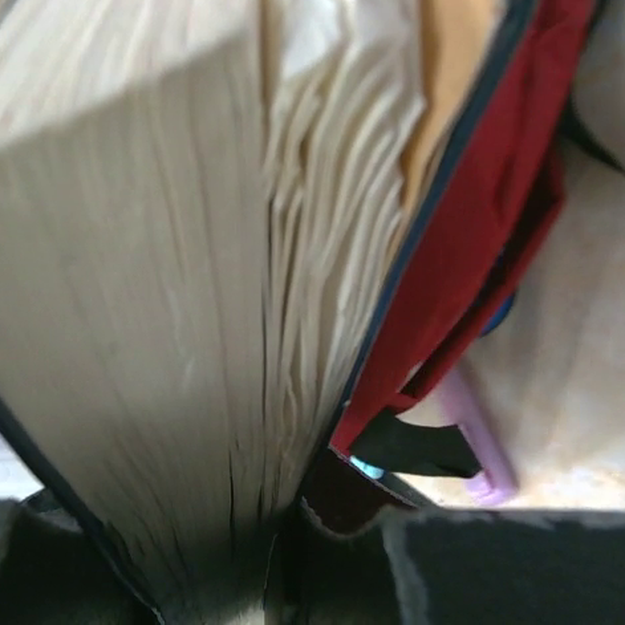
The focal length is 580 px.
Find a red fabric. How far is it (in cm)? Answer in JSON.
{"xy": [503, 197], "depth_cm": 22.1}
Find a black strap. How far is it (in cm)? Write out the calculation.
Pixel: (410, 449)
Endpoints: (413, 473), (423, 427)
Size in pixels = sqrt((423 - 413)^2 + (473 - 427)^2) = 47 px
Actual size: about 2.6 cm
Distance = focal length * actual size / size in pixels = 580 * 2.6 / 47 = 32.1 cm
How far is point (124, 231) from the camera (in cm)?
5.5
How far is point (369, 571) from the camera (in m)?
0.031
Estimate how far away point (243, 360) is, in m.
0.066
